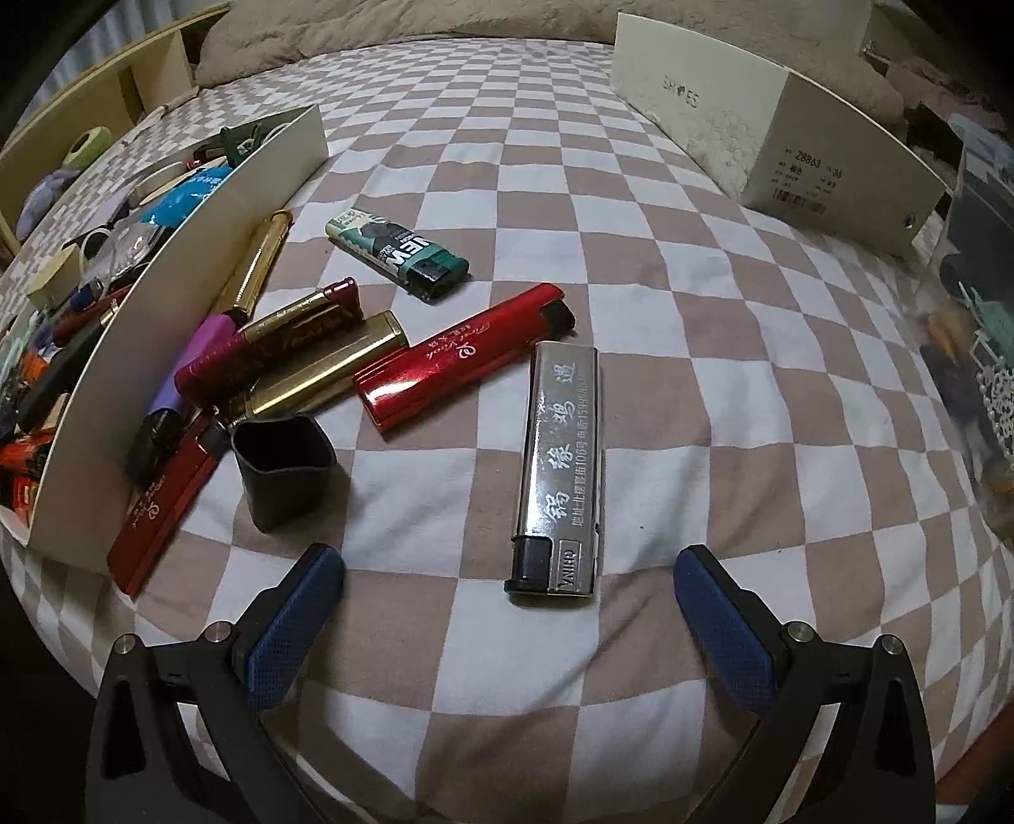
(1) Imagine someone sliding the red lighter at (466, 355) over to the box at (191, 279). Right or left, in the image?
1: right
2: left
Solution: 2
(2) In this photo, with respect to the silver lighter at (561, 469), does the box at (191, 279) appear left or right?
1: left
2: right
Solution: 1
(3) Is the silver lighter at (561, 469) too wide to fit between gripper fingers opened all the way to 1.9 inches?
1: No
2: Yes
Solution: 1
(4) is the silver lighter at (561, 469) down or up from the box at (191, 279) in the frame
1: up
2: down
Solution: 2
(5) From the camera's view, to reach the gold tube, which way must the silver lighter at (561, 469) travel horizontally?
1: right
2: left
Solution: 2
